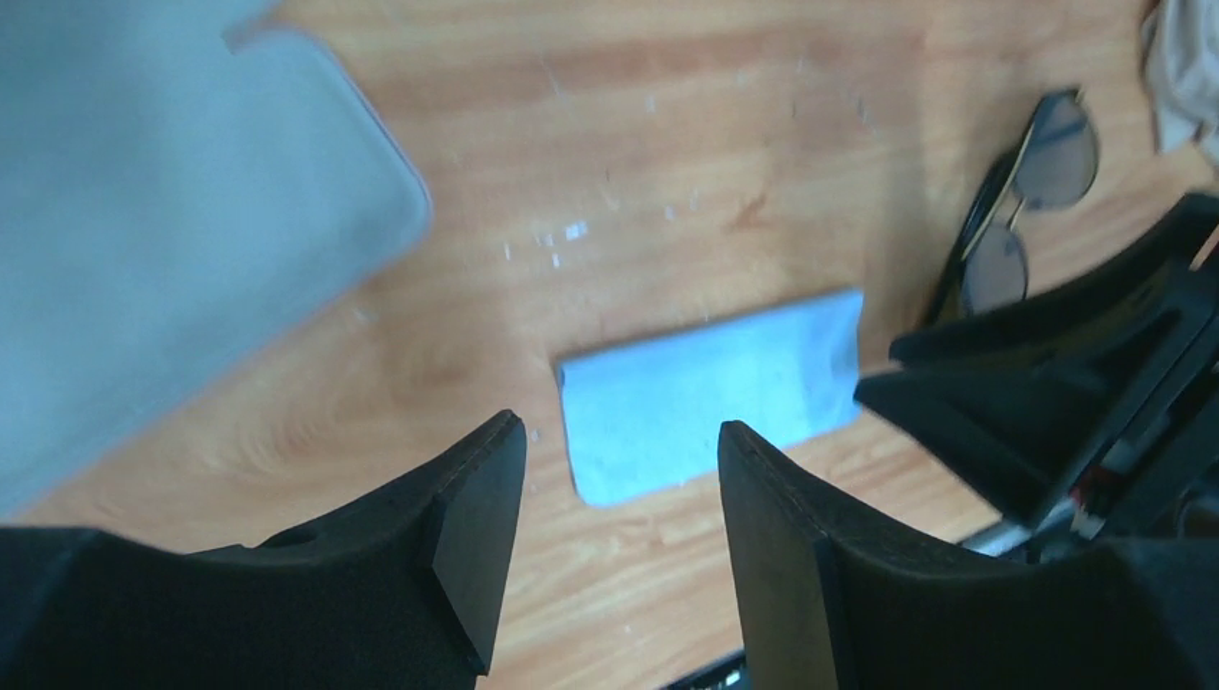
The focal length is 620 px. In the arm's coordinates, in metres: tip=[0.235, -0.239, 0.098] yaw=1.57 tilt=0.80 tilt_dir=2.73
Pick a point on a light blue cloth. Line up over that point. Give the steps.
Light blue cloth: pixel (759, 370)
Where the gripper would land: (528, 365)
Gap right in the image ≈ 0.102 m
Gap up in the image ≈ -0.007 m
Image right, in the arm's axes = (cos(yaw), sin(yaw)) = (cos(1.57), sin(1.57)) = (0.001, 1.000)
Image up, in the arm's axes = (-sin(yaw), cos(yaw)) = (-1.000, 0.001)
Move = gap right × image right + gap up × image up = 0.102 × (0.001, 1.000) + (-0.007) × (-1.000, 0.001) = (0.007, 0.102) m
Target = tip + move = (0.235, -0.239) + (0.007, 0.102) = (0.242, -0.137) m
Length of the move = √(0.007² + 0.102²) = 0.102 m
Lined up before the move (within 0.02 m)? 0.102 ≥ 0.02, so no
